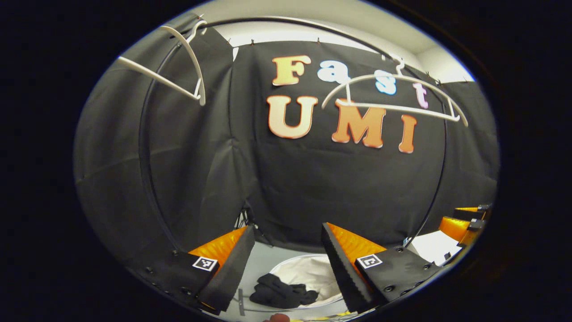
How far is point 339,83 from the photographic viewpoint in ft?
2.632

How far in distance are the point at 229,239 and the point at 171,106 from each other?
715 millimetres

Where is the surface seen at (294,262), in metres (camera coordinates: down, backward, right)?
(0.633, -0.613, 0.053)

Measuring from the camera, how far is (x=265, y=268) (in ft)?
2.695

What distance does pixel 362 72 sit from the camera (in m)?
0.739

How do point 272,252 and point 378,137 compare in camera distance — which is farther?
point 272,252

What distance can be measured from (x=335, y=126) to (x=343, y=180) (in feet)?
1.383

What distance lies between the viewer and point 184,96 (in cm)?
52.3

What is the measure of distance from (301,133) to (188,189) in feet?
2.663

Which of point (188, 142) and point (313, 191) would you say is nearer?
point (188, 142)

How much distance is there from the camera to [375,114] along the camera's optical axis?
782 mm

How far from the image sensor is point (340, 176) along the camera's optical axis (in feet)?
3.095

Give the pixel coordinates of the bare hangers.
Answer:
[396,108]

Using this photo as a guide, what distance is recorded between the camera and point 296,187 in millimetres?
1033

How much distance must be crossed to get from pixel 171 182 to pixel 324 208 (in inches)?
40.58

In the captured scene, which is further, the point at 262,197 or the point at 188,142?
the point at 262,197

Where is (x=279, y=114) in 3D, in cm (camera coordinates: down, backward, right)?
(-37.5, -92.3, -3.9)

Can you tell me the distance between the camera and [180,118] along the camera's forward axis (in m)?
0.548
